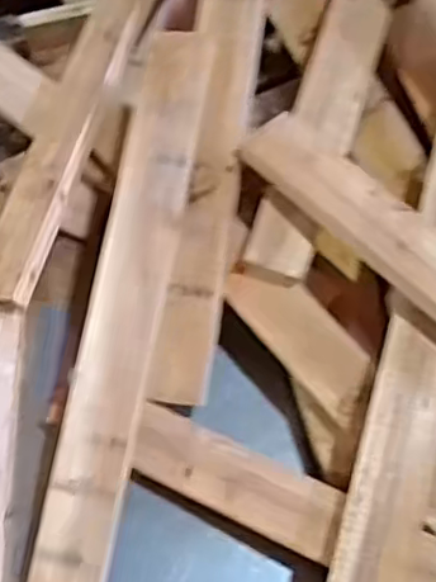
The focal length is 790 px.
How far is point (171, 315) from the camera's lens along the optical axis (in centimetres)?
61.1

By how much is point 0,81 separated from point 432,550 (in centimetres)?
54.7

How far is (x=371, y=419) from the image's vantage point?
561mm

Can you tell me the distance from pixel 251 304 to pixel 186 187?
108 millimetres

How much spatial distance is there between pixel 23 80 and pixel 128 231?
243mm

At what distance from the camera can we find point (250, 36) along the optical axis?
2.114 ft

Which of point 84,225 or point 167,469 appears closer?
point 167,469

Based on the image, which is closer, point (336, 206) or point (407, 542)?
point (407, 542)

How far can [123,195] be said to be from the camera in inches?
23.39

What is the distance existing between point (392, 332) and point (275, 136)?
174 millimetres

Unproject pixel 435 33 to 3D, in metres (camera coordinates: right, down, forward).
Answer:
(0.181, -0.215, 0.661)

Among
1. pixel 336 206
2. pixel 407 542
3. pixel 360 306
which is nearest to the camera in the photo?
pixel 407 542

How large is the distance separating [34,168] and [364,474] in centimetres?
35.5

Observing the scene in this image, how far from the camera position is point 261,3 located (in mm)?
647

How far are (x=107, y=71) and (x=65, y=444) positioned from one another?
324mm

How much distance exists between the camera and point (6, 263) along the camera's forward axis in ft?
2.049

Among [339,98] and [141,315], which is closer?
[141,315]

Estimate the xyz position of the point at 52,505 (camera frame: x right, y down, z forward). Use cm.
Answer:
(-11.5, 14.9, 54.7)

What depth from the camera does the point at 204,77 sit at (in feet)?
2.058

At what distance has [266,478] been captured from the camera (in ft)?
1.878

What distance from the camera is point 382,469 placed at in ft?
1.787

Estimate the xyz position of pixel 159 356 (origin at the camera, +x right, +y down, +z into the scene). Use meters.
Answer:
(-0.046, 0.051, 0.610)

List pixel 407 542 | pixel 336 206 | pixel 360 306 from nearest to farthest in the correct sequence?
1. pixel 407 542
2. pixel 336 206
3. pixel 360 306
